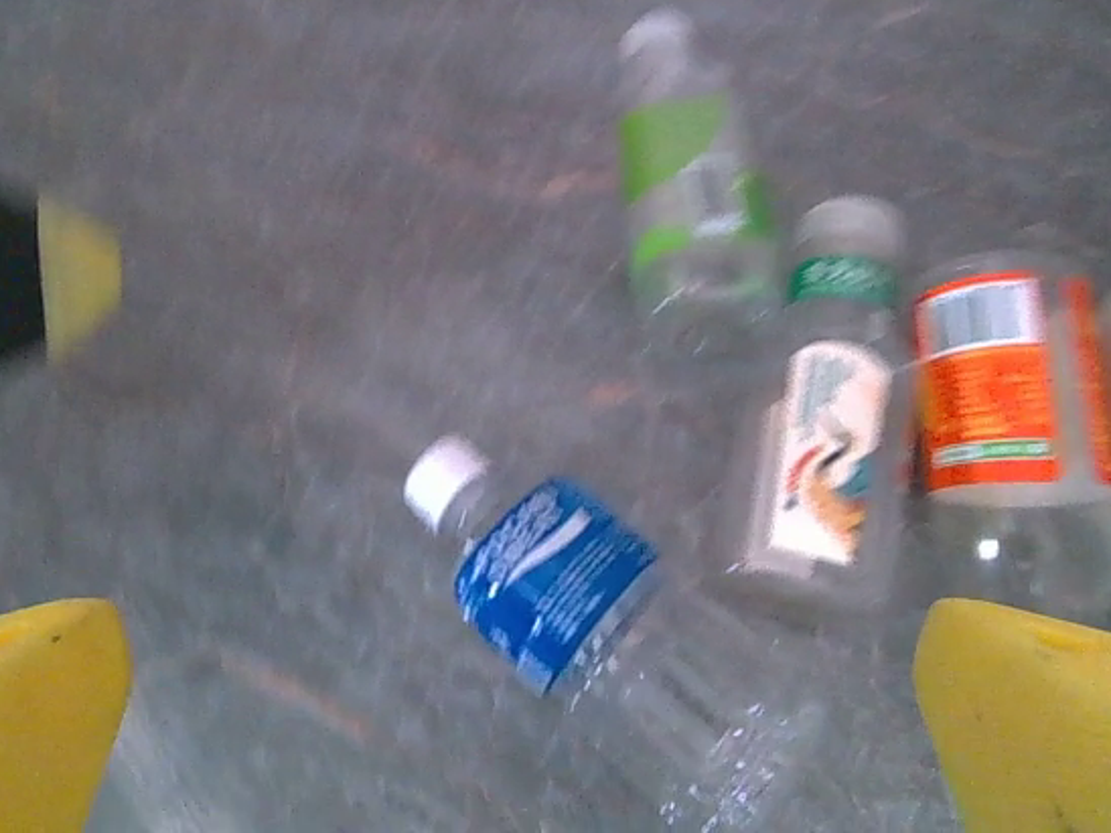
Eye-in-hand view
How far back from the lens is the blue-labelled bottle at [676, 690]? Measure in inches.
11.7

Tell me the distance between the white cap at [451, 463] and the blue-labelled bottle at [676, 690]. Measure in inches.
4.7

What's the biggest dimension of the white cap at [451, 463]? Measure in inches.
1.3

